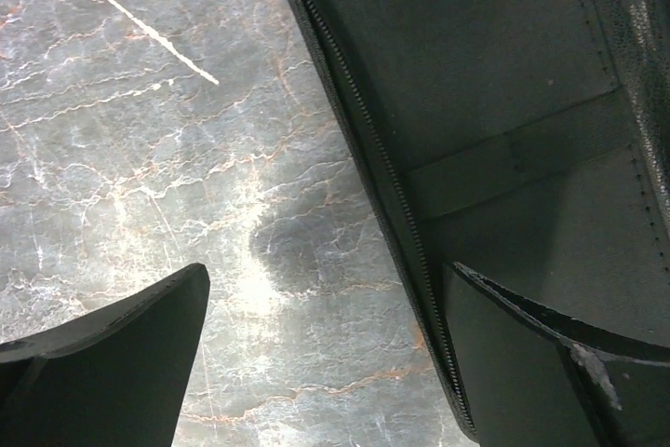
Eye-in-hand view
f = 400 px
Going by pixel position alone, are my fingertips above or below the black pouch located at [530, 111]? below
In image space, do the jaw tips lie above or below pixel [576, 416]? above
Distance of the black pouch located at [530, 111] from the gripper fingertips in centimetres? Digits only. 9.3
